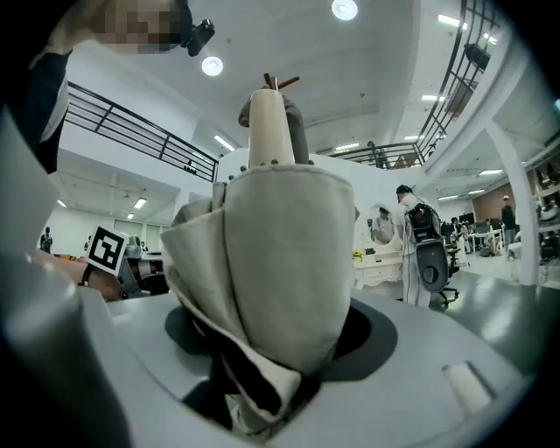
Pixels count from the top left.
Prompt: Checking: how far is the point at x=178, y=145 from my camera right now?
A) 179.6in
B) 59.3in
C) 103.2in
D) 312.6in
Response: C) 103.2in

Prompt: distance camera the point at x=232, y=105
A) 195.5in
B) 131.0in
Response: B) 131.0in

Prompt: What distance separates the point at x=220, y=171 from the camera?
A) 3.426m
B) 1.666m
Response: A) 3.426m

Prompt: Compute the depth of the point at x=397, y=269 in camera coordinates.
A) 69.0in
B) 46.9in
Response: B) 46.9in

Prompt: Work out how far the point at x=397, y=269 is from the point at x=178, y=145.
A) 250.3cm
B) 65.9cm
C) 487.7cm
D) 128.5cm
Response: C) 487.7cm

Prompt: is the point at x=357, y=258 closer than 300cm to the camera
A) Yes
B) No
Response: A) Yes

